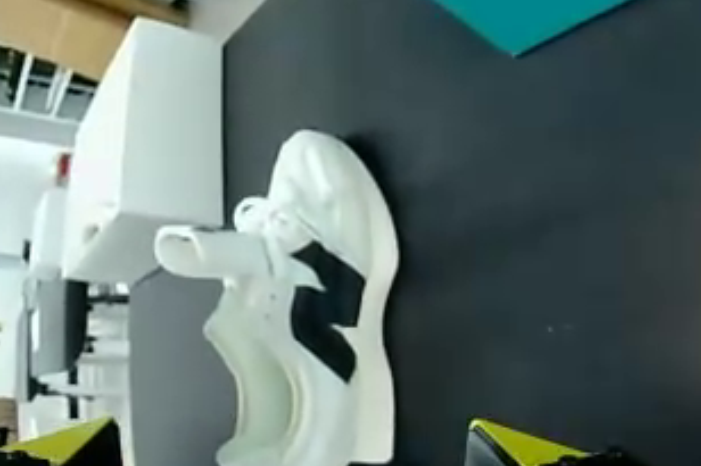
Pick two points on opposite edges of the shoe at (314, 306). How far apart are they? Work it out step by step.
Physical size ~ 14.7 cm
Opposite edges: (208, 338), (393, 283)
Size in pixels = sqrt((393 - 208)**2 + (338 - 283)**2) = 193 px
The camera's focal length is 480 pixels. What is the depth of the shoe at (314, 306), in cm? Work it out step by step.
Depth = focal length * physical size / size in pixels = 480 * 14.7 / 193 = 36.6 cm
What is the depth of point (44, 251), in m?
1.655
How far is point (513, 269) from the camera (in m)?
0.287
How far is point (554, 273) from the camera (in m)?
0.263
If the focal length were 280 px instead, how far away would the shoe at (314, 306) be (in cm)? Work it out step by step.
Depth = focal length * physical size / size in pixels = 280 * 14.7 / 193 = 21.3 cm
